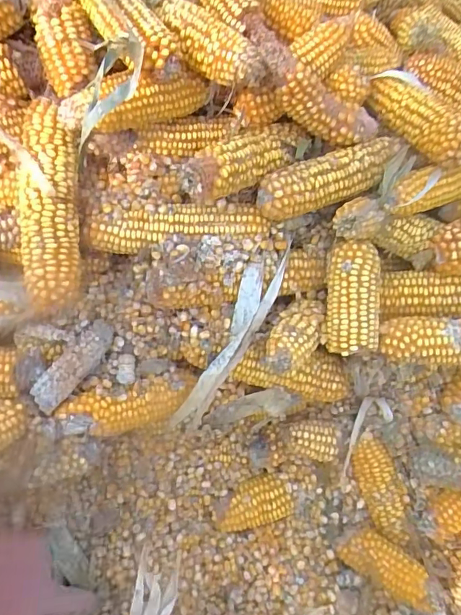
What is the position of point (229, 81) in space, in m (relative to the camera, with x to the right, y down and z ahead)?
(-0.001, -0.200, 0.431)

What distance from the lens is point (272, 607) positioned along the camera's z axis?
481 millimetres

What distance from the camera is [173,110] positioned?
0.464 metres

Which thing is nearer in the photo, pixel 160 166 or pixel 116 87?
pixel 116 87

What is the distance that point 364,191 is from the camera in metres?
0.485

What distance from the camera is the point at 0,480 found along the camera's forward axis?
1.518 ft

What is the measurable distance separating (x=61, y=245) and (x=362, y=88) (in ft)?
1.095

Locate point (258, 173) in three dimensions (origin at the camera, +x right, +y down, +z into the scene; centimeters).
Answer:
(2.6, -12.5, 45.2)

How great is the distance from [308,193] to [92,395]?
0.277 metres

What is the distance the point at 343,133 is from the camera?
0.472 m

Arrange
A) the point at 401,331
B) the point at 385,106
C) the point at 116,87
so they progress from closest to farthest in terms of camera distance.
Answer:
the point at 116,87, the point at 401,331, the point at 385,106

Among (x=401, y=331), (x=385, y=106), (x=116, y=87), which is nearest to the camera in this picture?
(x=116, y=87)

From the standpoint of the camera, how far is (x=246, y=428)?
55.4 centimetres

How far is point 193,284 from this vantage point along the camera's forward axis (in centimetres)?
44.7

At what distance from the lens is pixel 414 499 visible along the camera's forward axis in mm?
496

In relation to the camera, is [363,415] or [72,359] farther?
[363,415]

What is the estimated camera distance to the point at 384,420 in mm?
507

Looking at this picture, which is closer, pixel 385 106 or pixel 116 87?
pixel 116 87

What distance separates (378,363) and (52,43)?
41.0 centimetres

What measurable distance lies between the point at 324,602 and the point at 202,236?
37.4 cm

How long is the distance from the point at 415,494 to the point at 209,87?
1.500 feet

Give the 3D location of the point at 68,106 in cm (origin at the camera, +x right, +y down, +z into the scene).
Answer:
(-13.7, -17.0, 41.2)

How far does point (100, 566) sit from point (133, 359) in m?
0.213
